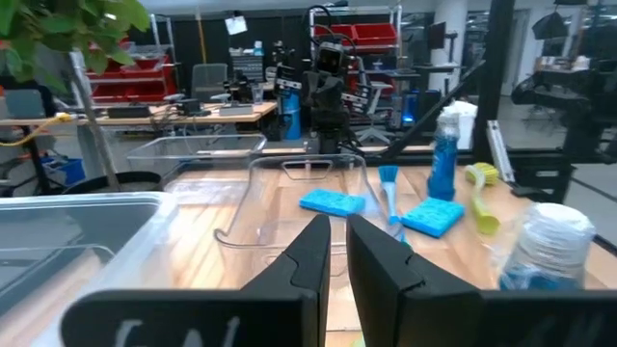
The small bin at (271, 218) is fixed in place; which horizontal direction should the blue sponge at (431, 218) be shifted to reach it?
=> Left
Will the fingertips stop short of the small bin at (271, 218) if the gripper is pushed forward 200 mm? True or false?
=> True
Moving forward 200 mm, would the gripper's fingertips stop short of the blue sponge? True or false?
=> True
